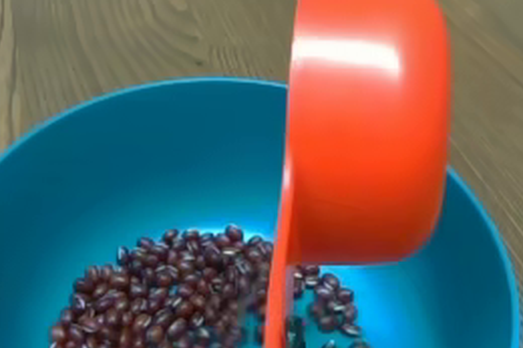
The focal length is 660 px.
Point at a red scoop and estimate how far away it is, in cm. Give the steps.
Location: (367, 113)
Edges: (284, 166), (442, 181)
Size in pixels = sqrt((442 - 284)**2 + (181 - 166)**2) = 159 px
Real size ~ 2.9 cm
Distance from the camera = focal length * real size / size in pixels = 660 * 2.9 / 159 = 12.0 cm
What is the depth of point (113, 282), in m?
0.246
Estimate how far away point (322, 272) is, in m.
0.268
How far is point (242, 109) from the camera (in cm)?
25.7
